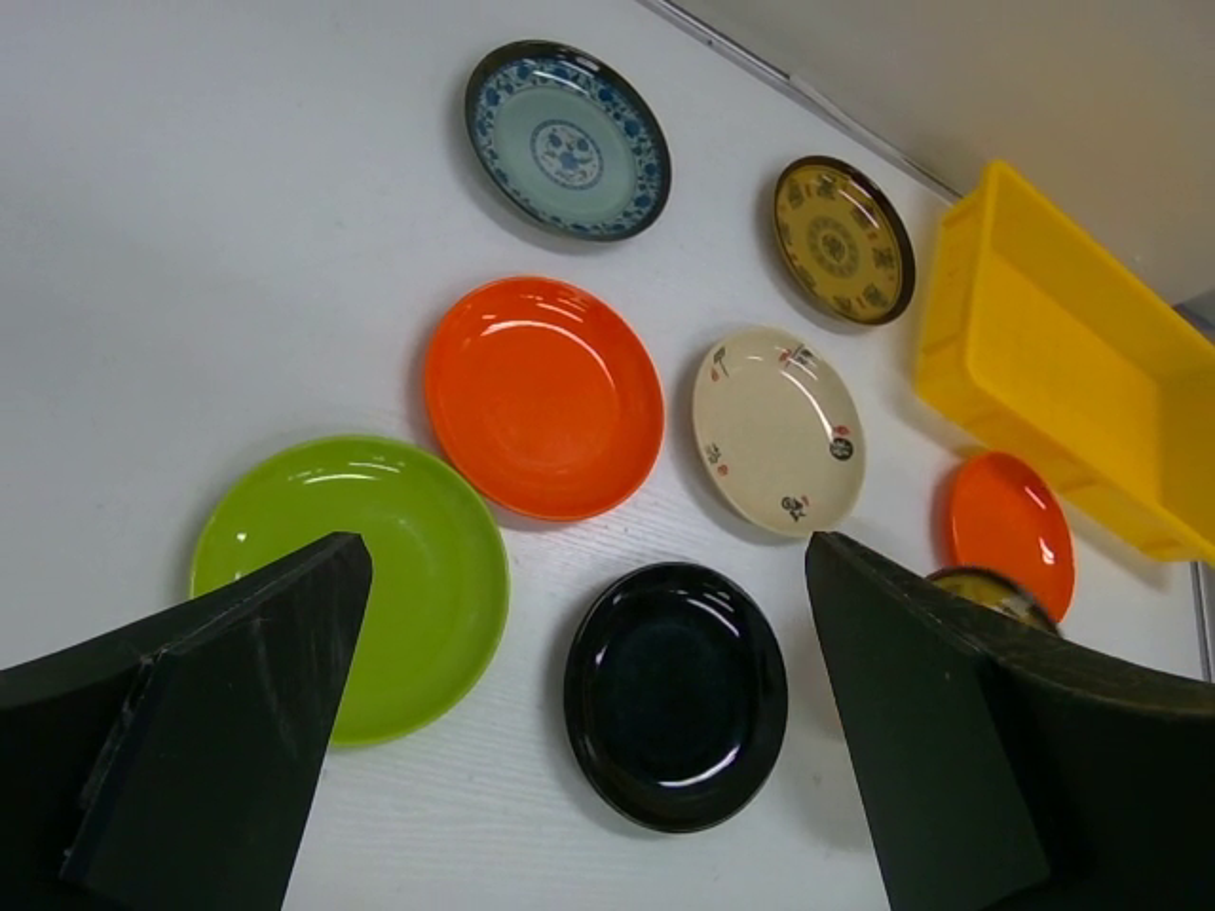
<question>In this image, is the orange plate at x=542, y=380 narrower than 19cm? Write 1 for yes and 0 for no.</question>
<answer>1</answer>
